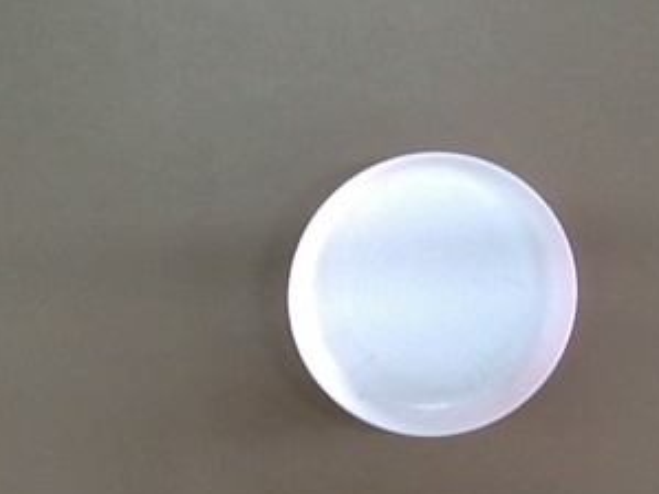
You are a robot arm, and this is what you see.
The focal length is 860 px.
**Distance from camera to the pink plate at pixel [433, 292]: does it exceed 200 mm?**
Yes.

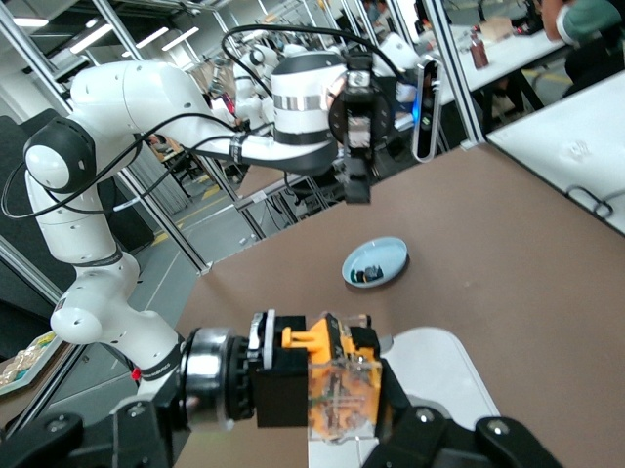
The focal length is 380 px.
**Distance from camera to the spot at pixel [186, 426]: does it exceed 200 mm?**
No.

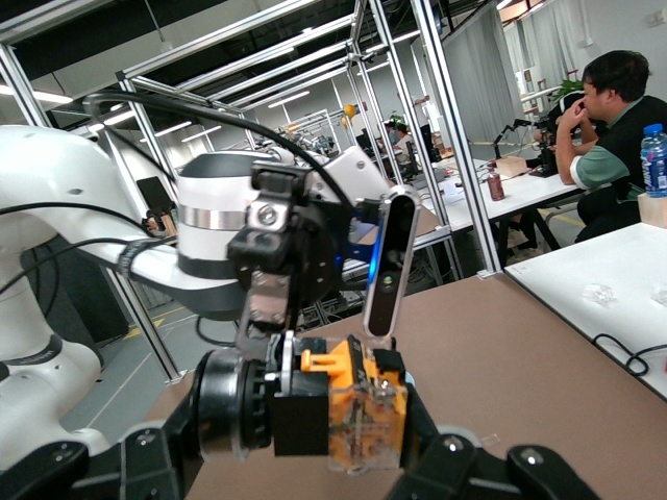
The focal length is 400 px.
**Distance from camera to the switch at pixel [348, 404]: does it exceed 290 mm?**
No.

